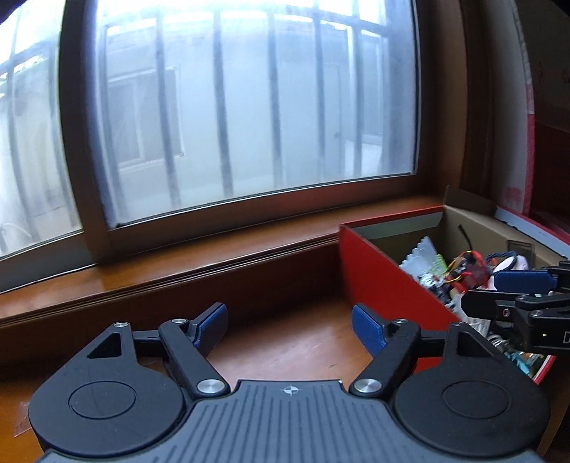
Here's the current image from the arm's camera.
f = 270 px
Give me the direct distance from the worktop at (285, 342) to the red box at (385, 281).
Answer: 5.9 inches
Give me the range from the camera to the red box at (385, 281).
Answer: 11.9 inches
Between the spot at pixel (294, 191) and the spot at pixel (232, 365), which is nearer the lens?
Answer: The spot at pixel (232, 365)
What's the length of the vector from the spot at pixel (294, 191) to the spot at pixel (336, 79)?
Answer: 9.7 inches
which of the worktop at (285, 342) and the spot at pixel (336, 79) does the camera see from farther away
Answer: The spot at pixel (336, 79)
